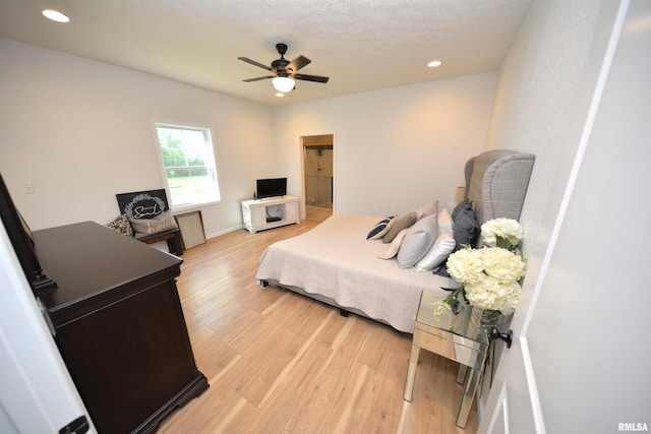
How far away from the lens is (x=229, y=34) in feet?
6.52

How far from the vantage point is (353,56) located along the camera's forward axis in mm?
2461

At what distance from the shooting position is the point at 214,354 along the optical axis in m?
1.64

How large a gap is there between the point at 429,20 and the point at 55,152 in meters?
4.14

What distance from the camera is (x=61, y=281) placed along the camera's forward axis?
3.15 feet

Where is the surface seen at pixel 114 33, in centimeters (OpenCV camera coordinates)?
(-199, -173, 197)

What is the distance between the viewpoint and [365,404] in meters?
1.30

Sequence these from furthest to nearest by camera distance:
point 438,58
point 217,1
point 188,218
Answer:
point 188,218
point 438,58
point 217,1

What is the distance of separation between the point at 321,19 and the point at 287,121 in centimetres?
305

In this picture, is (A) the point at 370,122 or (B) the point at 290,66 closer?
(B) the point at 290,66

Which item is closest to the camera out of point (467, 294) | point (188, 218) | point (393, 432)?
point (467, 294)

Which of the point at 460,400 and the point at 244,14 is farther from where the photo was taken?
the point at 244,14

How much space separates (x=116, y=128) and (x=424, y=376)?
434 centimetres

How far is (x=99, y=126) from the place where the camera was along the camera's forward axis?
2639 mm

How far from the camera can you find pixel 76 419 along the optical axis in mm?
545

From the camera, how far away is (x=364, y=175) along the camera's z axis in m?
4.12

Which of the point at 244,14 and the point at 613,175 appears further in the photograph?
the point at 244,14

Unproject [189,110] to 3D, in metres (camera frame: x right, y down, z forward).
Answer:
(-2.22, -1.75, 3.42)

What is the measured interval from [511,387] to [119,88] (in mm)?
4444

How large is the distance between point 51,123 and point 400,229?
4.05m

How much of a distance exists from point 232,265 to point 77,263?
1926 mm

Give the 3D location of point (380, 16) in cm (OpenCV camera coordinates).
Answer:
(47, -170, 177)

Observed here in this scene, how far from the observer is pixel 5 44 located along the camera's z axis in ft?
6.64
